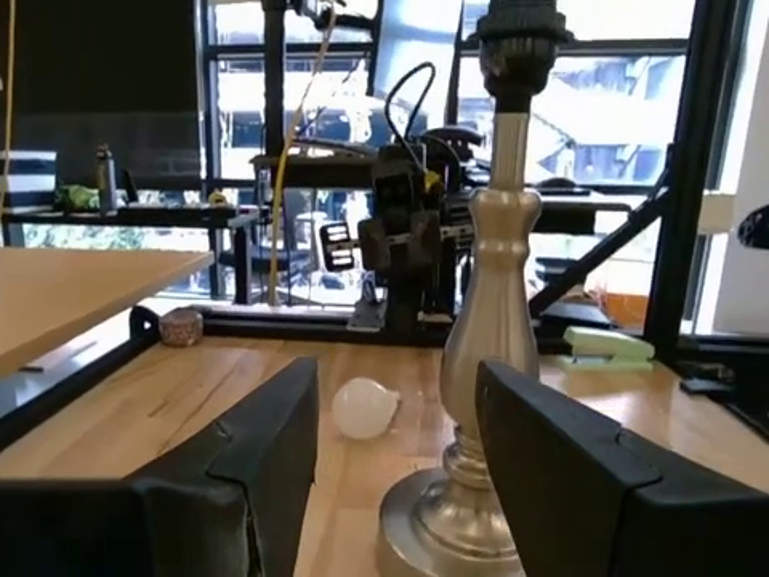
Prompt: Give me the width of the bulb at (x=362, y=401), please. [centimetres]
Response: about 6.0 cm

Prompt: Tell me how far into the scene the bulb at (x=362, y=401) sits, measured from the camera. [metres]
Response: about 0.508 m

